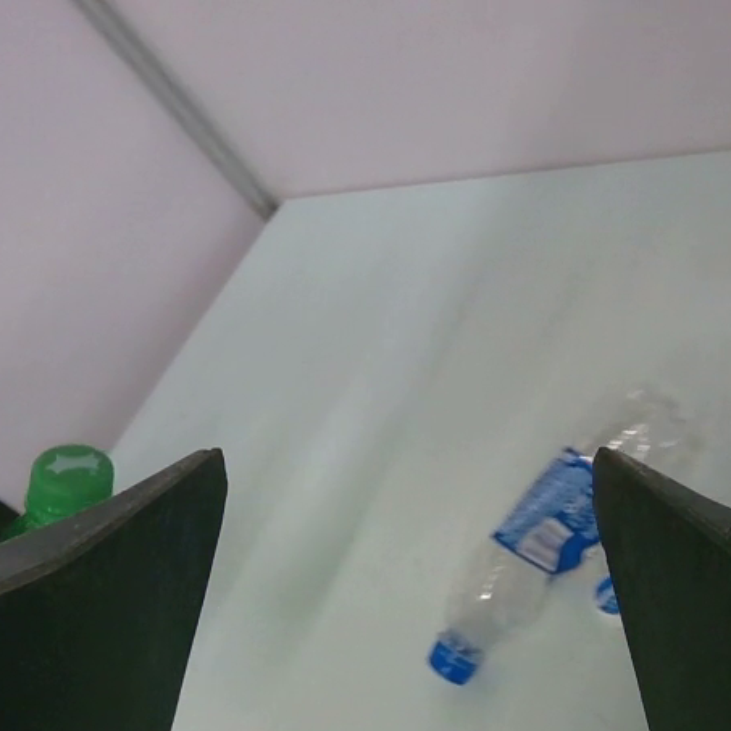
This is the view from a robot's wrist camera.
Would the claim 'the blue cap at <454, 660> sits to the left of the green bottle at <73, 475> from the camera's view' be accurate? no
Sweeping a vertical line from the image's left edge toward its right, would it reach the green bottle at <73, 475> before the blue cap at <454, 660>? yes
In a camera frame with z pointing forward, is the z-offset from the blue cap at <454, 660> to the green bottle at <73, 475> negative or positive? negative
